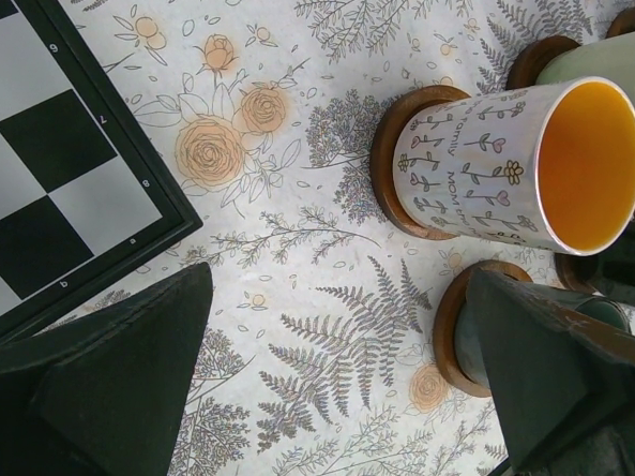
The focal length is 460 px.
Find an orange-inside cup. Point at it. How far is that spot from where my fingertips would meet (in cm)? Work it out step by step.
Where the fingertips would meet: at (341, 281), depth ≈ 14.9 cm
Orange-inside cup: at (590, 154), depth ≈ 25.9 cm
Forward = object depth − fingertip depth = 25.9 − 14.9 = 11.0 cm
Right of the fingertips ≈ 14.0 cm
Down from the fingertips ≈ -5.8 cm
Straight-line distance = √(forward² + right² + down²) = √(11.0² + 14.0² + (-5.8)²) = 18.7 cm
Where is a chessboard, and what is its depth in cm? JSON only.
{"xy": [41, 203], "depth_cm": 20.7}
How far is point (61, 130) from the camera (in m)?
0.209
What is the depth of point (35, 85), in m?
0.202
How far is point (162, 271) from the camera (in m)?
0.255
